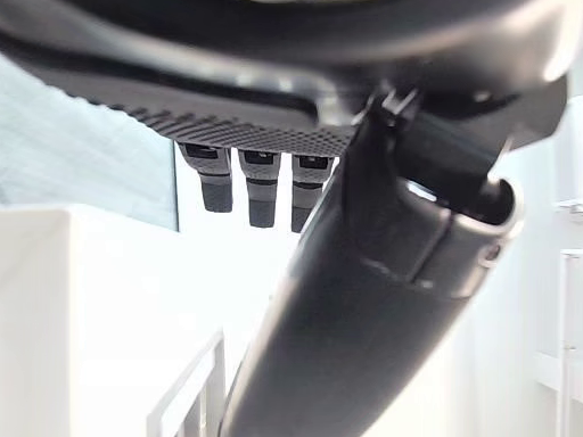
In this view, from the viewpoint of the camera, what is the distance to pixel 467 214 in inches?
2.33

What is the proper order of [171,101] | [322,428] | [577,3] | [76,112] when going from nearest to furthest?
1. [577,3]
2. [171,101]
3. [322,428]
4. [76,112]

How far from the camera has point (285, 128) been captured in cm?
6.5

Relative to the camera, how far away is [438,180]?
0.058m

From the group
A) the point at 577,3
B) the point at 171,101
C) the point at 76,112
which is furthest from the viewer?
the point at 76,112

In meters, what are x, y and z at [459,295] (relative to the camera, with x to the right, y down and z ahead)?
(0.030, 0.014, 0.058)

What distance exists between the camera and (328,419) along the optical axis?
0.258 ft

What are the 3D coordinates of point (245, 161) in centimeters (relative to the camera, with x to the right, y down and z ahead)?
(-1.7, -2.2, 13.4)

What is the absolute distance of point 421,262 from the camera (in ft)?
0.184

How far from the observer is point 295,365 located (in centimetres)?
7.3

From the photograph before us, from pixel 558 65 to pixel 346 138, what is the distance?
0.038m

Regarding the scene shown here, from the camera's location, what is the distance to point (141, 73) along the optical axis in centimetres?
5.2

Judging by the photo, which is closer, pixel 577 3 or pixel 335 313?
pixel 577 3

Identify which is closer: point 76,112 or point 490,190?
point 490,190

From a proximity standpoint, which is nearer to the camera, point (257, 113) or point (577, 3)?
point (577, 3)

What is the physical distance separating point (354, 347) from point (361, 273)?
1.7 centimetres

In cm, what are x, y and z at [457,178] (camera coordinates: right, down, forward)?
(2.9, -0.7, 5.8)

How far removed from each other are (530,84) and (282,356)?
0.066 m

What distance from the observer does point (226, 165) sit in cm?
13.7

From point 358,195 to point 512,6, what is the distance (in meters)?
0.031

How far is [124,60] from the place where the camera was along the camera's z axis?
50 mm

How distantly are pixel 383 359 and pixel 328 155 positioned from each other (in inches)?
2.19
